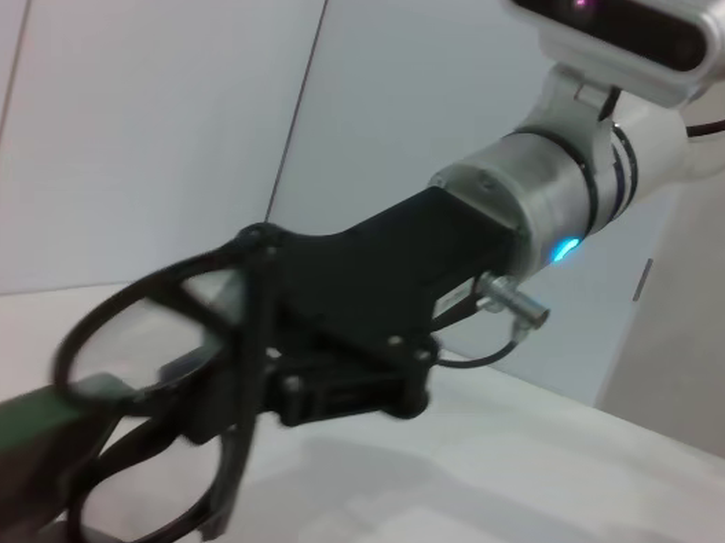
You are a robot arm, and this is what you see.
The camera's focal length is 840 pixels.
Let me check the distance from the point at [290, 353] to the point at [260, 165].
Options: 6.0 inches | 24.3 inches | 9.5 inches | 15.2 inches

24.3 inches

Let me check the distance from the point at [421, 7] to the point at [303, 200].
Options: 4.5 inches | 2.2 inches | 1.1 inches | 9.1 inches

9.1 inches

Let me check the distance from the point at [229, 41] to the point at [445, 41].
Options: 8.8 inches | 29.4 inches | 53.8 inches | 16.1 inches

8.8 inches

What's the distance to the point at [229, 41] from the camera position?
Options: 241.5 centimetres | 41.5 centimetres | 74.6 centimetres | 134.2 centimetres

74.6 centimetres

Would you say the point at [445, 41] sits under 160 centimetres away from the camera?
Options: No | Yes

Yes

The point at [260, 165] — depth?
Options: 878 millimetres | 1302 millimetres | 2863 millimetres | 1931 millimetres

878 millimetres

